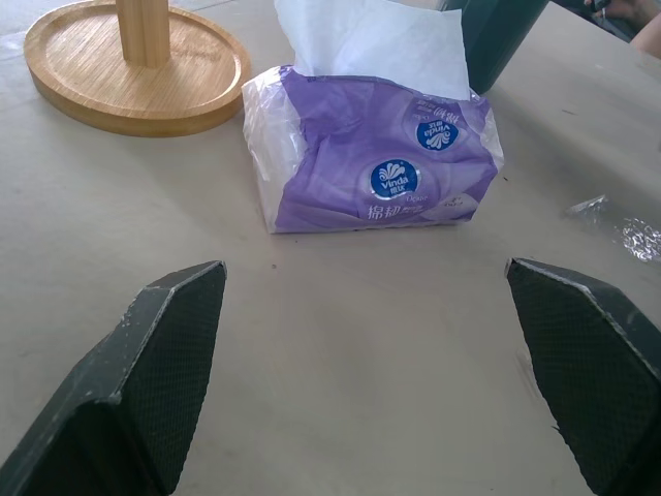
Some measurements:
Point (52, 91) and point (139, 458): which is further from the camera?
point (52, 91)

Report the depth value at point (552, 151). (Unit: millimetres)
317

Can you tell how far point (201, 329) is from the camera, in millimetres?
83

depth from camera for point (350, 453)
(Unit: millimetres)
144

